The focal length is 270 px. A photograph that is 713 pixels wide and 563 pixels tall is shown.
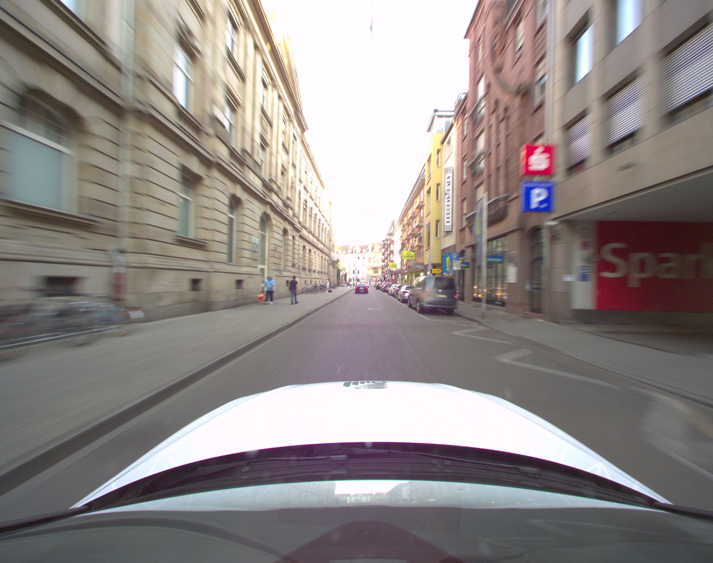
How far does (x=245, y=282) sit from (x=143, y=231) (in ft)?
20.3

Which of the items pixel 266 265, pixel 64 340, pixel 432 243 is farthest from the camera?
pixel 432 243

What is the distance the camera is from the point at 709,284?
1034 cm

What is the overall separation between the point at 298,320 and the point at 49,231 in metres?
7.12

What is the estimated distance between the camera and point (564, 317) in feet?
34.3

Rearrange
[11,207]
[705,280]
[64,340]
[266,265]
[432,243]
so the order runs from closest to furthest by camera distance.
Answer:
1. [64,340]
2. [11,207]
3. [705,280]
4. [266,265]
5. [432,243]

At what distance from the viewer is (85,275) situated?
702 centimetres

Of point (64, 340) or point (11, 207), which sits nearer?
point (64, 340)

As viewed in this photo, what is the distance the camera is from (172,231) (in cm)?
965

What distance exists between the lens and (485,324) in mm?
10720

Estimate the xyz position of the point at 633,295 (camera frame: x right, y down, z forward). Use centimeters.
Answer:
(1060, 60, 1040)

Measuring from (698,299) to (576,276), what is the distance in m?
4.72

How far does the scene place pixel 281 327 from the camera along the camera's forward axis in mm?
8512

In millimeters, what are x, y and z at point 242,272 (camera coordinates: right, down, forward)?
(-6279, -384, 14097)

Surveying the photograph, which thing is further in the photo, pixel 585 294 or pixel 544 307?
pixel 544 307

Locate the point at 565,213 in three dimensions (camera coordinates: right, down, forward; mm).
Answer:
(7815, -2511, 10219)

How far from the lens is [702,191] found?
719 centimetres

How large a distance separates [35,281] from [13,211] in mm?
1506

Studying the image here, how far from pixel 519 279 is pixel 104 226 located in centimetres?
1604

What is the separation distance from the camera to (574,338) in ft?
26.5

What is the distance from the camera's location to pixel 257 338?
685 centimetres

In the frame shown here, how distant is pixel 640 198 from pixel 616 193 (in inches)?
22.7

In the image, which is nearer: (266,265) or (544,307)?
(544,307)
